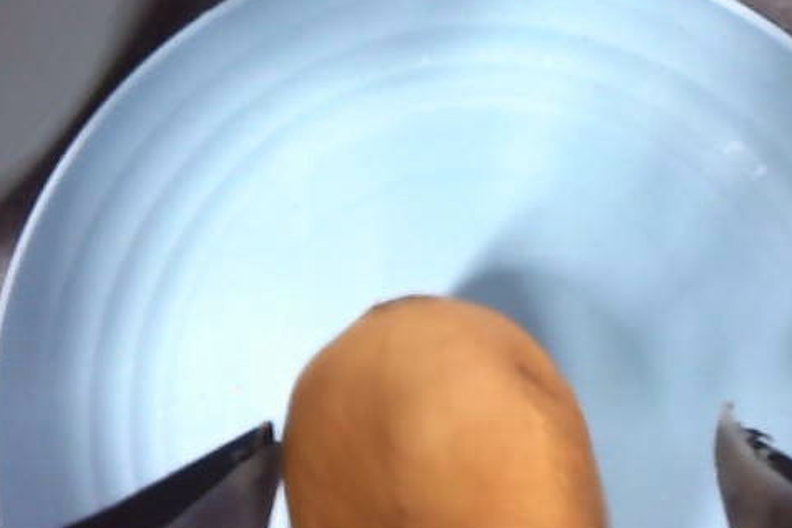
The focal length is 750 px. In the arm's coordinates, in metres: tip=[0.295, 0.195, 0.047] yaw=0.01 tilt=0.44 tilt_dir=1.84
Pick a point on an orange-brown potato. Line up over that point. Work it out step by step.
Orange-brown potato: at (445, 498)
Where the gripper would land: (500, 442)
Error right in the image ≈ -0.006 m
Error up in the image ≈ -0.005 m
Image right, in the arm's axes = (cos(yaw), sin(yaw)) = (cos(0.01), sin(0.01)) = (1.000, 0.010)
Image up, in the arm's axes = (-sin(yaw), cos(yaw)) = (-0.010, 1.000)
Move = error right × image right + error up × image up = -0.006 × (1.000, 0.010) + (-0.005) × (-0.010, 1.000) = (-0.006, -0.005) m
New position = tip + move = (0.295, 0.195) + (-0.006, -0.005) = (0.289, 0.190) m
Distance to move = √((-0.006)² + (-0.005)²) = 0.008 m
Already lined up (within 0.02 m)? 0.008 < 0.02, so yes
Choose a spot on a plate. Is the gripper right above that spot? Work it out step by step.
Plate: at (545, 130)
Where the gripper would land: (500, 442)
Error right in the image ≈ 0.006 m
Error up in the image ≈ 0.065 m
Image right, in the arm's axes = (cos(yaw), sin(yaw)) = (cos(0.01), sin(0.01)) = (1.000, 0.010)
Image up, in the arm's axes = (-sin(yaw), cos(yaw)) = (-0.010, 1.000)
Move = error right × image right + error up × image up = 0.006 × (1.000, 0.010) + 0.065 × (-0.010, 1.000) = (0.005, 0.065) m
New position = tip + move = (0.295, 0.195) + (0.005, 0.065) = (0.300, 0.260) m
Distance to move = √(0.005² + 0.065²) = 0.065 m
Lined up (within 0.02 m)? 0.065 ≥ 0.02, so no
